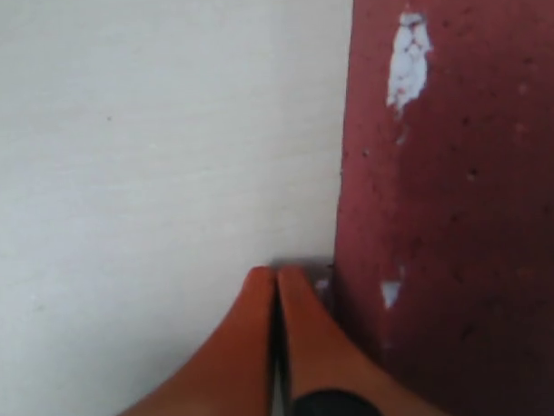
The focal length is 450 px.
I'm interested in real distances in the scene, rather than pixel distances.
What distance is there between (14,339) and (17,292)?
0.013 metres

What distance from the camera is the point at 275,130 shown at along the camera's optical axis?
131 mm

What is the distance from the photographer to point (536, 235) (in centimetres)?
8.5

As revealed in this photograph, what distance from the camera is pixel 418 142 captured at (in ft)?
0.285

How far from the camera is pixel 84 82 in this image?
12.5cm

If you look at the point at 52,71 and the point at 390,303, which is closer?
the point at 390,303

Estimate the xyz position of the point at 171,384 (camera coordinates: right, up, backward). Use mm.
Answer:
(-16, -26, -69)

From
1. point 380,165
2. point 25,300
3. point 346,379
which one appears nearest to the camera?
point 346,379

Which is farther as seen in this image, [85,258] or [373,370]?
[85,258]

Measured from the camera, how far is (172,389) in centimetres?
6.8

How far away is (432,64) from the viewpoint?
0.281 ft

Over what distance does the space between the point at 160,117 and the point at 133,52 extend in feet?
0.066

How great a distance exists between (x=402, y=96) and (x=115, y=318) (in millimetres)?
95

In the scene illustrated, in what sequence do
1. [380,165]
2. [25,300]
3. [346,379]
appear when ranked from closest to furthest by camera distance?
[346,379]
[380,165]
[25,300]

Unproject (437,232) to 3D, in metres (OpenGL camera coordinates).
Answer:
(0.030, -0.005, -0.086)

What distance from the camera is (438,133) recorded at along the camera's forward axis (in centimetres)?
8.6

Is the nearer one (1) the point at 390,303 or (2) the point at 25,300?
(1) the point at 390,303

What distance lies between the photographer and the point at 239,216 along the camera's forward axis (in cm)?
12.9

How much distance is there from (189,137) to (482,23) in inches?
3.12

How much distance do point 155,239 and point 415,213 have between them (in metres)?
0.073

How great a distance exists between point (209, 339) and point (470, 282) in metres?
0.050

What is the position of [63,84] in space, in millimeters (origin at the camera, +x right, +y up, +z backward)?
(-60, 35, -124)

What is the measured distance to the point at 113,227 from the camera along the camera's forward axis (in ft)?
0.413
